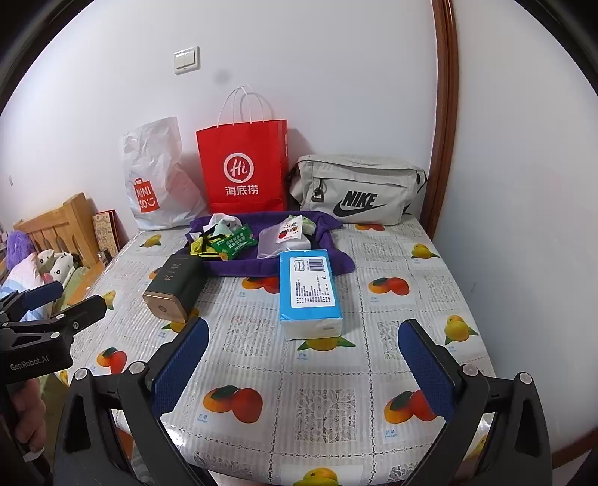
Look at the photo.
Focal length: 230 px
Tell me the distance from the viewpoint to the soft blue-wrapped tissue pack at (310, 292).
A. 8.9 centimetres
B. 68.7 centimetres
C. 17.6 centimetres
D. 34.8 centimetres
D. 34.8 centimetres
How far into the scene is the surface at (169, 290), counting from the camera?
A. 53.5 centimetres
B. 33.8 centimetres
B. 33.8 centimetres
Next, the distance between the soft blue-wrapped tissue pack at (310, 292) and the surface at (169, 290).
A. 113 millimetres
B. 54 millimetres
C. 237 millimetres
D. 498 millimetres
C. 237 millimetres
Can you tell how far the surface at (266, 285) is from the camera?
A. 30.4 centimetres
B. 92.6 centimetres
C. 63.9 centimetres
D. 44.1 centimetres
D. 44.1 centimetres
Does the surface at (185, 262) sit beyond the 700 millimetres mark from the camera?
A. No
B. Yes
A. No
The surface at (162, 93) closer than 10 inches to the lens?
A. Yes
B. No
B. No
